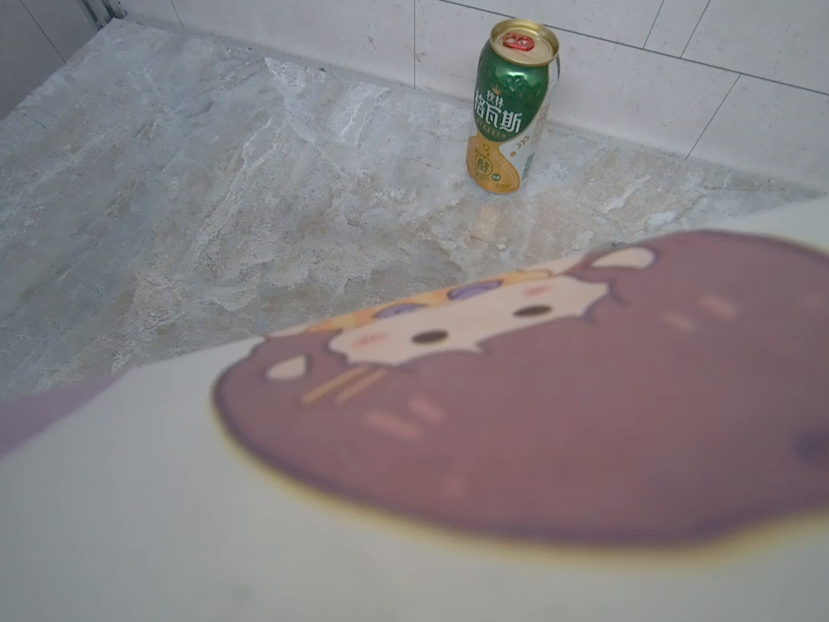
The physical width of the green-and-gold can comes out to 60 millimeters.
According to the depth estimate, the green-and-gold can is 294 millimeters from the camera.
